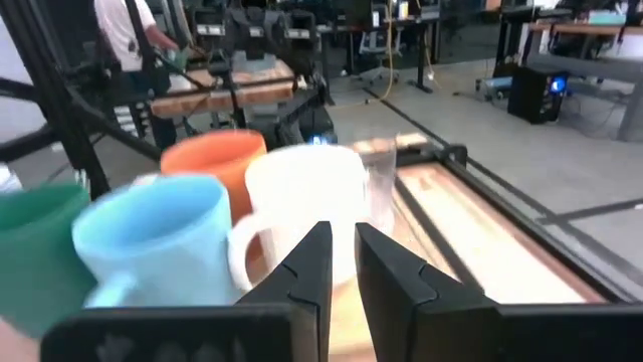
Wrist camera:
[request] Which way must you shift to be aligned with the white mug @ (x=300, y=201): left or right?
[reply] left
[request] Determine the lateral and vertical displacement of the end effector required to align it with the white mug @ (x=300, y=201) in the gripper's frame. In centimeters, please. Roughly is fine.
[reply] left 2 and down 3
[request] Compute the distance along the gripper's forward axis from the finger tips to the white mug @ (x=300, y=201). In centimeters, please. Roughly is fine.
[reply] 10
